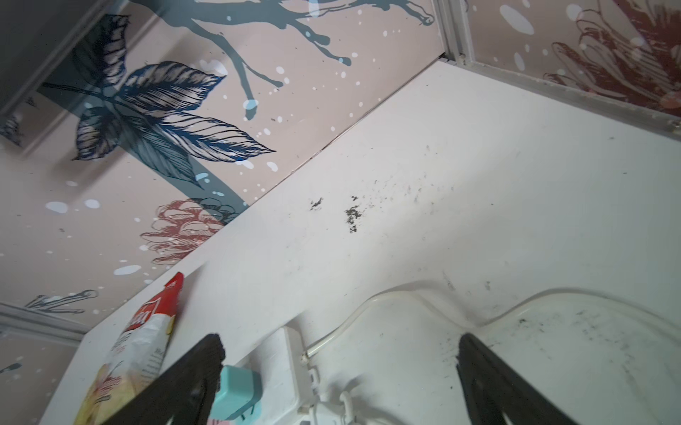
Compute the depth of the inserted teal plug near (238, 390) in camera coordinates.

Around 22.2 centimetres.

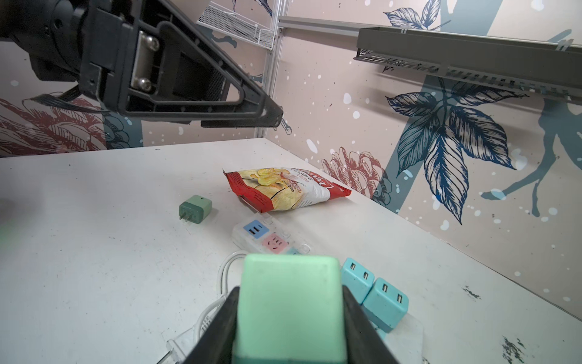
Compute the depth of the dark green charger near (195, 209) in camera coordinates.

Around 36.5 centimetres.

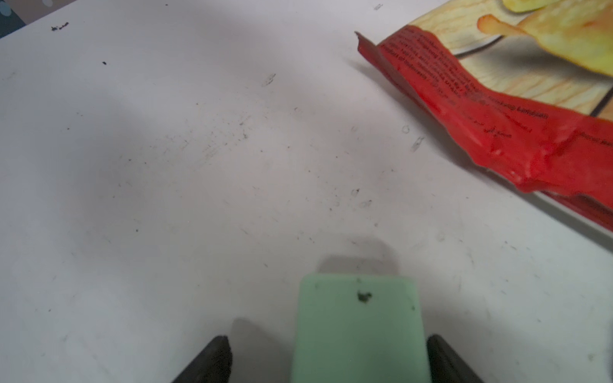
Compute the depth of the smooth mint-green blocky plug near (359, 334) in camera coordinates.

Around 7.5 centimetres.

